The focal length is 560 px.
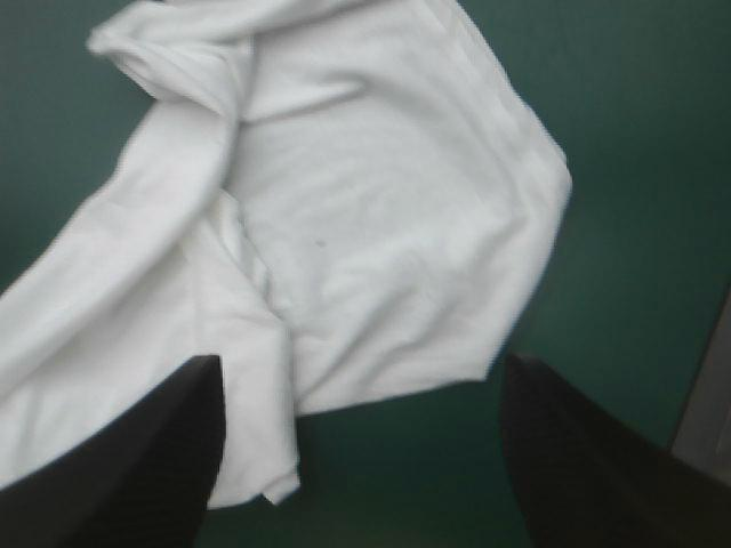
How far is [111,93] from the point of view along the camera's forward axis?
0.398m

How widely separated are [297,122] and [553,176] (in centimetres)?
16.3

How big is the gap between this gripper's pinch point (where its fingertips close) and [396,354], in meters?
0.218

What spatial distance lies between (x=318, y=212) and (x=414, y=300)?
82mm

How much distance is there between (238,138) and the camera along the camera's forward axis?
0.374m

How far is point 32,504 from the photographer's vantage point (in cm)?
6.6

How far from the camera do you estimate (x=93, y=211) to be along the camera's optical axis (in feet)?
1.239

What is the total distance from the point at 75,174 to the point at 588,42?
0.346m

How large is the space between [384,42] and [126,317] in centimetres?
24.2

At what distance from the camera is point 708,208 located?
1.050 ft

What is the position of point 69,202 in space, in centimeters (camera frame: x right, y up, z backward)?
(-19.9, 3.0, -38.9)

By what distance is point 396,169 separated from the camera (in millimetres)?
353

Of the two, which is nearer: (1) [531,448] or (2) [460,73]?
(1) [531,448]

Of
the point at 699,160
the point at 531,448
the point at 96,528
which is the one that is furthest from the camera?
the point at 699,160

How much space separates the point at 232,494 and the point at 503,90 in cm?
28.5

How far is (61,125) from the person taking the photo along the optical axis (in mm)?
401

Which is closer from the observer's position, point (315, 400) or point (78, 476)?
point (78, 476)

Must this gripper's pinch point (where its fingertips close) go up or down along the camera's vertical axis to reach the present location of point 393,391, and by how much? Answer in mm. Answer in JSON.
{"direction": "down", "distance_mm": 54}

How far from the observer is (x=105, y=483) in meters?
0.071

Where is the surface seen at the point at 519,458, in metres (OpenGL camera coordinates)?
(0.030, -0.040, -0.108)

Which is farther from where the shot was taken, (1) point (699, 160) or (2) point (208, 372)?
(1) point (699, 160)

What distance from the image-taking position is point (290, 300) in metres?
0.348

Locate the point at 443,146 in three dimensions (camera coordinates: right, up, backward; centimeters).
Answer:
(5.1, 6.2, -35.1)

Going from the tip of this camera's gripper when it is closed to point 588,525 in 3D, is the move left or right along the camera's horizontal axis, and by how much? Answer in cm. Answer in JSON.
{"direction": "right", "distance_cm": 3.0}

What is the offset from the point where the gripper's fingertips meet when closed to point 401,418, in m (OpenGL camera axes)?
(0.022, -0.070, -0.212)

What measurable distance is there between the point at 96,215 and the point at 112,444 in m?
0.330

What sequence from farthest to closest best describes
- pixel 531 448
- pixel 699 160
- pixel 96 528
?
pixel 699 160 → pixel 531 448 → pixel 96 528
